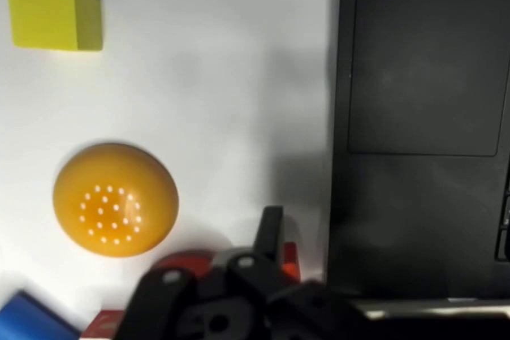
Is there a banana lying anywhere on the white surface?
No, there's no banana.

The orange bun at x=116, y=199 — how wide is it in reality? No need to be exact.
7cm

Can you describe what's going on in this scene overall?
A black gripper reaches in from the bottom edge over a white surface, partly covering some red objects. To the left are a shiny orange-brown toy bun with white dots, a yellow block and a blue object. A black laptop with a touchpad takes up the right side.

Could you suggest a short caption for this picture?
Toy bun and colorful blocks beside a laptop

